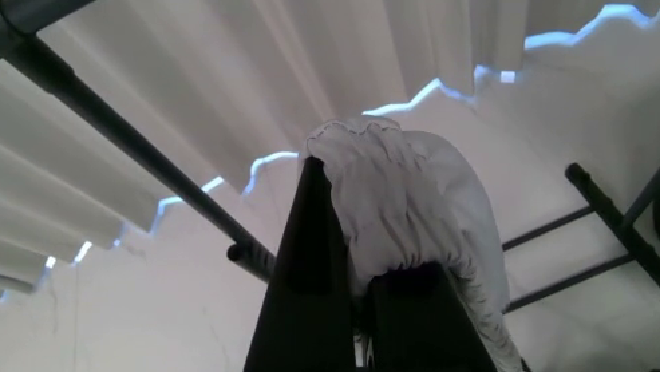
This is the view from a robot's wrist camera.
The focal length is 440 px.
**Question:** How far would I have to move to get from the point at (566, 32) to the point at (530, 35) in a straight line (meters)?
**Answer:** 0.12

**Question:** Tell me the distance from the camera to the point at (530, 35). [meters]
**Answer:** 1.40

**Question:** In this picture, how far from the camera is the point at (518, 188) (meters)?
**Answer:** 1.26

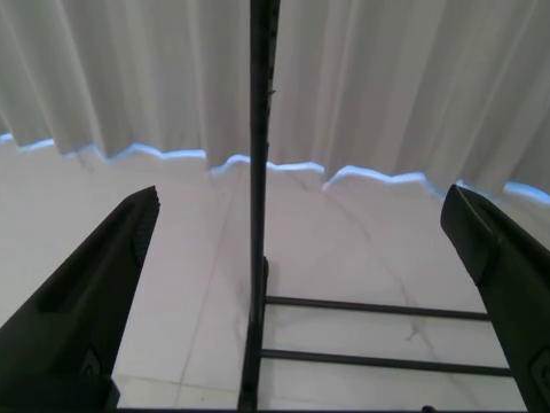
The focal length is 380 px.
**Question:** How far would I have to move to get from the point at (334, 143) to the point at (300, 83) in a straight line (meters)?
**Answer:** 0.22

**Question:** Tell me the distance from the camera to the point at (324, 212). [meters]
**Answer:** 1.22

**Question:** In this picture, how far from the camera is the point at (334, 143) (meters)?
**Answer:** 1.24

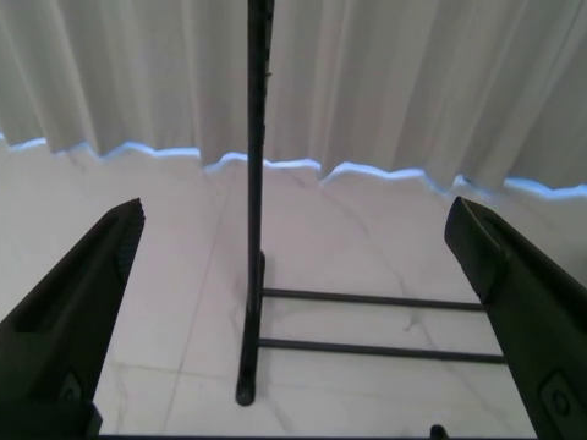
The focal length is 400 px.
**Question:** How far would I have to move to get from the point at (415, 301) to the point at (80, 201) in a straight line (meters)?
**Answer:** 1.03

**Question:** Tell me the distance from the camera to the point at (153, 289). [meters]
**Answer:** 0.99

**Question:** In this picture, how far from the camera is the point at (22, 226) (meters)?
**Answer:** 1.09

